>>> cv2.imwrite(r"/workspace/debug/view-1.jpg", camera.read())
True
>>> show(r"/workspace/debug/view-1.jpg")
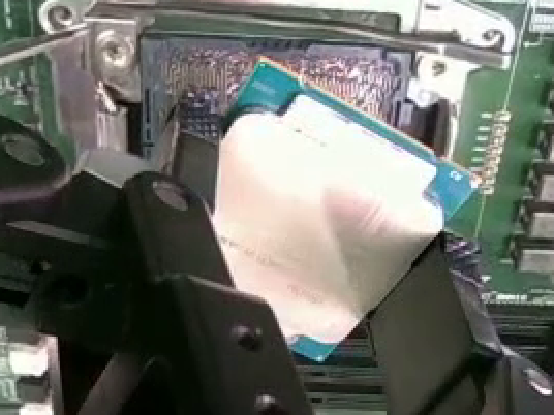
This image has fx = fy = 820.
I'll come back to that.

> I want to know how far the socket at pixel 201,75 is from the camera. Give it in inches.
7.2 inches
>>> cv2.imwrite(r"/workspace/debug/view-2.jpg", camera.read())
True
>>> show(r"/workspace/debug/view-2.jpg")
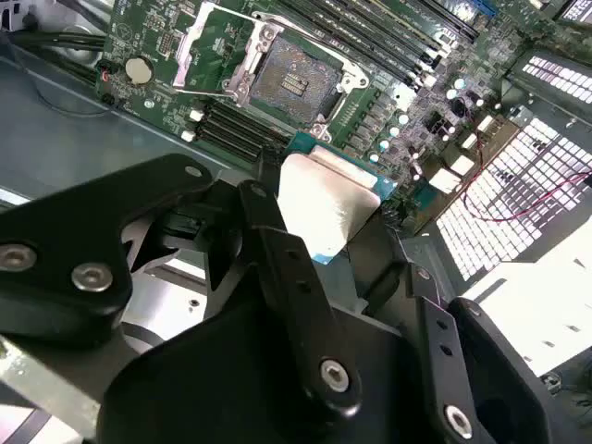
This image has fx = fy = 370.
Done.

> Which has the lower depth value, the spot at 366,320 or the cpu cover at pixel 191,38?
the spot at 366,320
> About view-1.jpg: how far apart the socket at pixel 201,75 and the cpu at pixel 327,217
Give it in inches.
2.1 inches
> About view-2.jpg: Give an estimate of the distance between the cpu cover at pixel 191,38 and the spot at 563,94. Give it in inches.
9.6 inches
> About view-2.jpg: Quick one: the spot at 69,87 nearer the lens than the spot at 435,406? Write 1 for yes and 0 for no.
0
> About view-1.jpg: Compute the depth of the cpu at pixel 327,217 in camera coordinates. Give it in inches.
5.8 inches
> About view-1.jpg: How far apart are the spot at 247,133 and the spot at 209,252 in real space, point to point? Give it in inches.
1.6 inches
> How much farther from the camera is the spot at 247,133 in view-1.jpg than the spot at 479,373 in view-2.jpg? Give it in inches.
1.6 inches
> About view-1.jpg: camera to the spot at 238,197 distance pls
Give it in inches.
5.7 inches
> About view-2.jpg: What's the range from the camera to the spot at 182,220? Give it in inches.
4.0 inches
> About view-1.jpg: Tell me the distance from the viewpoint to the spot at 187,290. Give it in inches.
3.5 inches
